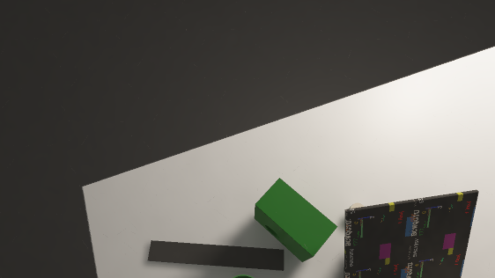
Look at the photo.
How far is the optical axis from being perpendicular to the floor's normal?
Approx. 65°

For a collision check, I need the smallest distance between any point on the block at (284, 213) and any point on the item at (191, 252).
Approx. 0.5 centimeters

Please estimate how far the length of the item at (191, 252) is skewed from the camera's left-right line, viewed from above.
Approx. 3°

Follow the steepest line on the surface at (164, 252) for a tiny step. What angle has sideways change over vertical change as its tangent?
Approx. 90°

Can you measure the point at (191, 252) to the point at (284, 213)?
Approx. 17.9 centimeters

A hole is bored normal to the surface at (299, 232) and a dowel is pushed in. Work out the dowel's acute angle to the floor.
Approx. 90°

